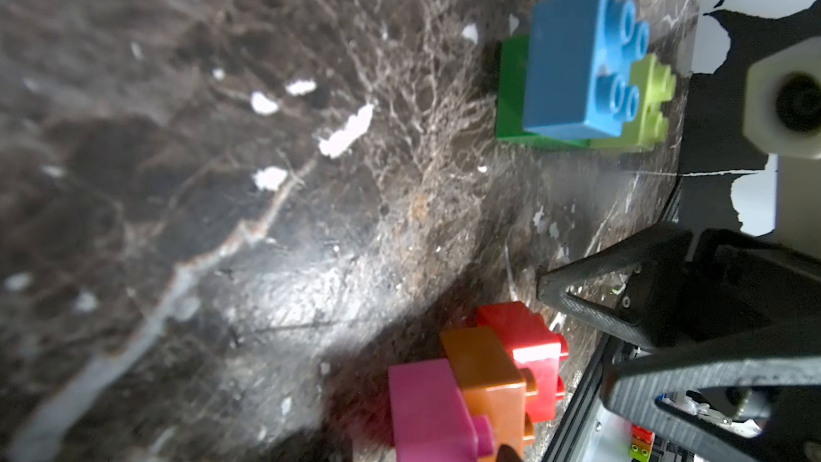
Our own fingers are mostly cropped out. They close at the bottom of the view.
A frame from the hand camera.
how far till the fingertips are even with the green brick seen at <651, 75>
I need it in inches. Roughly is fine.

Along where the gripper points, the separation between its tips and the green brick seen at <651, 75> is 3 in.

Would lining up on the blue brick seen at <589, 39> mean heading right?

Yes

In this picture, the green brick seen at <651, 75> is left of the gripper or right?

Relative to the end effector, the green brick seen at <651, 75> falls on the right.

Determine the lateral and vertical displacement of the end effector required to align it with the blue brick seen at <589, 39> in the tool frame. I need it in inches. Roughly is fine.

In the end effector's frame, pointing the fingers straight at the blue brick seen at <589, 39> calls for a shift of 2 in right and 4 in up.

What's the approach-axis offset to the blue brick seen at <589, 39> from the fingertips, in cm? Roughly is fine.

The gripper's remaining advance to be level with the blue brick seen at <589, 39> is 4 cm.

